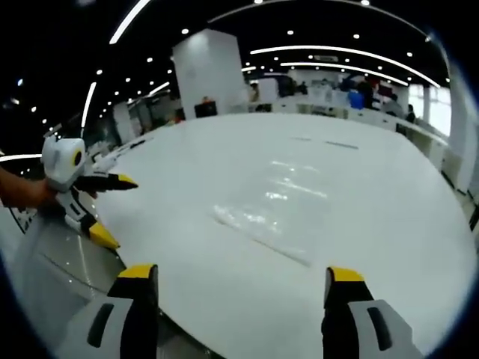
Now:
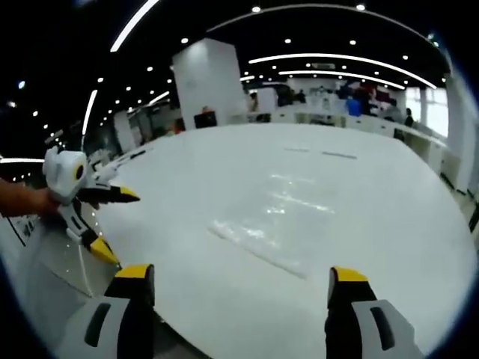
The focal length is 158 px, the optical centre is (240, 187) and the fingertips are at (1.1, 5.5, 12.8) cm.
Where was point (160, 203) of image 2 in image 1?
[160, 190]
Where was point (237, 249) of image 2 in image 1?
[238, 235]
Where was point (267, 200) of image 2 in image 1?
[268, 187]
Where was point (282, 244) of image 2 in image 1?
[284, 230]
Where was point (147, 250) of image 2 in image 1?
[146, 238]
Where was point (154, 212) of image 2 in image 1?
[154, 198]
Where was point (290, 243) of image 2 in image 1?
[291, 229]
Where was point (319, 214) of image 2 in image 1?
[320, 201]
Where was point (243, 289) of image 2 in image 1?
[244, 277]
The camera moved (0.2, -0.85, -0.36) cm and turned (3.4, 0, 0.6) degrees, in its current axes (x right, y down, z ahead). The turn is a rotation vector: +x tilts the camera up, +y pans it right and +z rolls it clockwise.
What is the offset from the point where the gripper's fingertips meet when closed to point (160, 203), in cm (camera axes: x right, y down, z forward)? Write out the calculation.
Match in image 1: (160, 190)
Lens distortion: small
Corrected for the turn = (160, 190) rotated by (-3.4, 0, -0.6) degrees = (160, 200)
Shift in y = 200 - 203 = -3 px, too small to triangulate
Depth by eye ≈ 31.9 cm
Right of the camera ≈ -17.7 cm
Down from the camera ≈ 3.5 cm
From the fingertips = (right, down, depth) - fingertips = (-17.7, 3.5, 31.9) - (1.1, 5.5, 12.8) = (-18.8, -2.0, 19.1) cm
Is that point where the fingertips would close? no
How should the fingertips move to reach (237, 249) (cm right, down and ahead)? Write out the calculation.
Match in image 1: (238, 235)
Lens distortion: small
Corrected for the turn = (238, 235) rotated by (-3.4, 0, -0.6) degrees = (239, 245)
Shift in y = 245 - 249 = -4 px, too small to triangulate
Depth by eye ≈ 20.1 cm
Right of the camera ≈ -0.4 cm
Down from the camera ≈ 8.2 cm
From the fingertips = (right, down, depth) - fingertips = (-0.4, 8.2, 20.1) - (1.1, 5.5, 12.8) = (-1.5, 2.7, 7.3) cm
Is that point where the fingertips would close? no
